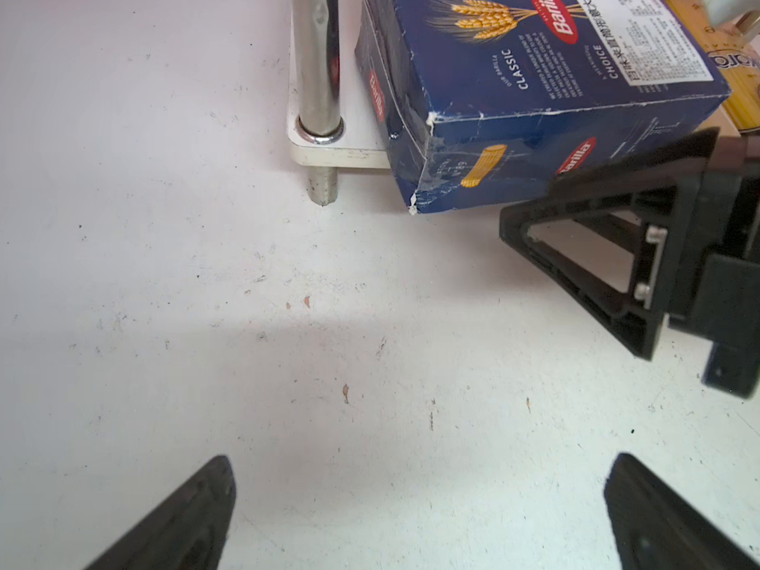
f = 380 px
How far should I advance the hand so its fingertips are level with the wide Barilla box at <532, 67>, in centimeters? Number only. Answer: 15.7
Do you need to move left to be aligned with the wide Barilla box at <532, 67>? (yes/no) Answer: no
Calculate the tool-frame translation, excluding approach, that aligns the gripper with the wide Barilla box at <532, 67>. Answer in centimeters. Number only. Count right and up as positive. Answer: 6.0, 8.6
